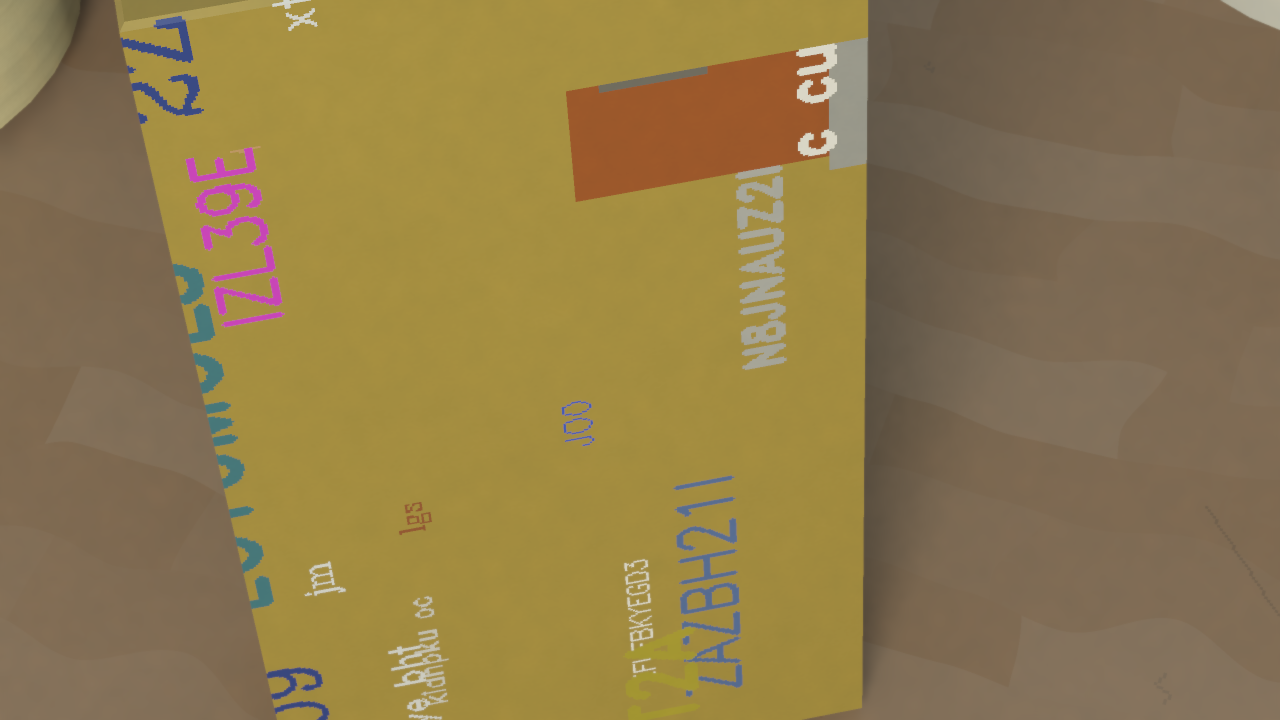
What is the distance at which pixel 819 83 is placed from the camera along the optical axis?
0.45m

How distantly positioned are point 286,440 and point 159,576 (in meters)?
0.11

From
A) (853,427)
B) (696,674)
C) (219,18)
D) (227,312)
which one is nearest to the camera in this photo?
(219,18)

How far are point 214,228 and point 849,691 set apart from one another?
157 mm

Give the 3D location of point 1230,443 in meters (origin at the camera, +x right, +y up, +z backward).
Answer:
(0.098, -0.014, -0.592)

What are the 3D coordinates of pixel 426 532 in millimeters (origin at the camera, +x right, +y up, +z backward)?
(-30, -24, -504)

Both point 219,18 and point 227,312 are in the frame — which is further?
point 227,312

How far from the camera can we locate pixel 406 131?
0.44 m

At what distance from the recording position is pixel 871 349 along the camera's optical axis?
608mm

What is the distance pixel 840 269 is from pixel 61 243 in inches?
7.89

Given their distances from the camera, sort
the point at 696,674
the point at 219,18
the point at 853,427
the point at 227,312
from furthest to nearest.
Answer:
the point at 696,674
the point at 853,427
the point at 227,312
the point at 219,18

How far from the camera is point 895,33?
2.141 ft

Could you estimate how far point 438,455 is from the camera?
0.49m

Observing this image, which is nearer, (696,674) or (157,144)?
(157,144)

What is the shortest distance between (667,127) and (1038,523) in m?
0.16

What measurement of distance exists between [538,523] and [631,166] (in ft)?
0.24

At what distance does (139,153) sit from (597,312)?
191mm

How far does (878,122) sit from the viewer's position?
63.9cm

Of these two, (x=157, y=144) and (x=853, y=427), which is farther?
(x=853, y=427)

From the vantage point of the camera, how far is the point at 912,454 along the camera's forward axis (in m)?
0.59

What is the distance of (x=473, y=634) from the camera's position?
1.724ft

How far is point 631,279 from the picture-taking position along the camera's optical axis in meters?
0.47

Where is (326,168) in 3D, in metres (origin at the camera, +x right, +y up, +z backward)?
(-0.039, 0.024, -0.441)
